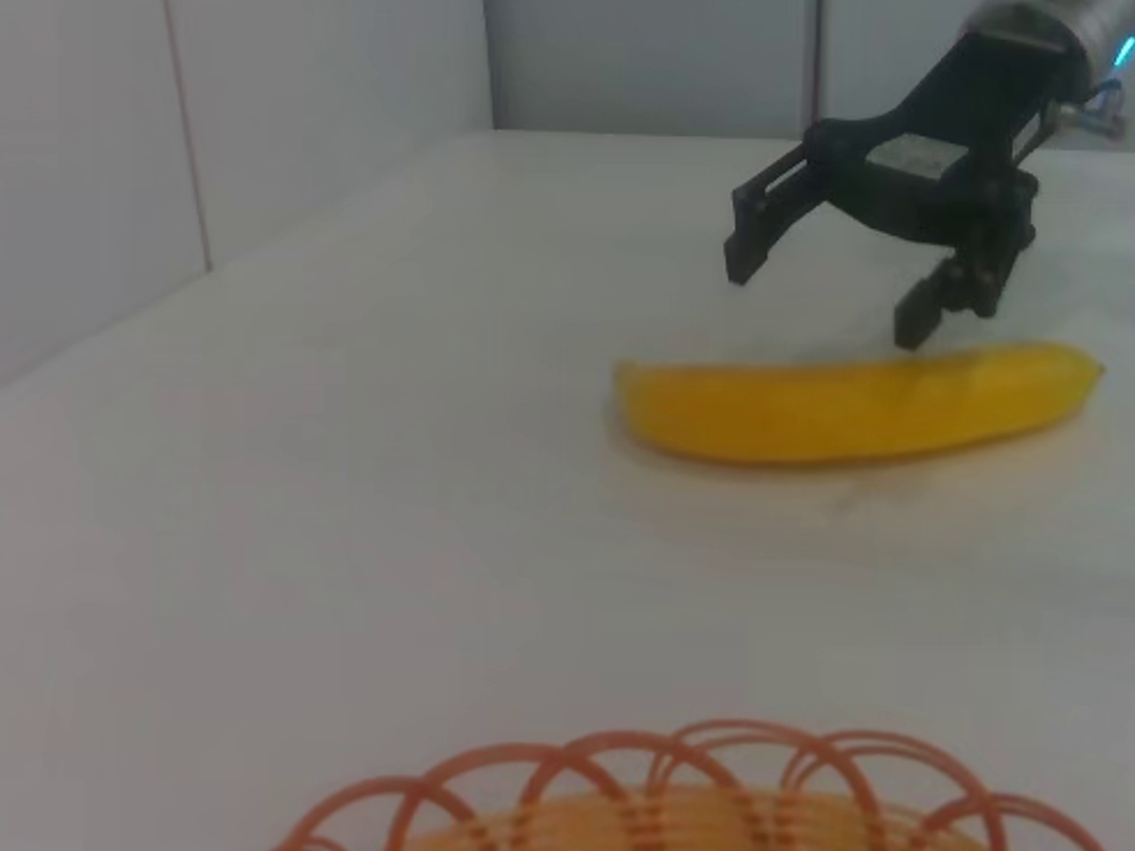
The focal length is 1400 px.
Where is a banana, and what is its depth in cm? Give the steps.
Location: (856, 401)
Edges: (623, 418), (1088, 396)
Size in pixels = √((1088 − 623)² + (418 − 396)²) = 466 px
Physical size ≈ 17.9 cm
Depth = focal length × physical size ÷ size in pixels = 1400 × 17.9 ÷ 466 = 53.8 cm
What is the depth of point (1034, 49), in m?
0.544
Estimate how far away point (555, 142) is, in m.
1.059
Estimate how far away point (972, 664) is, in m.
0.417
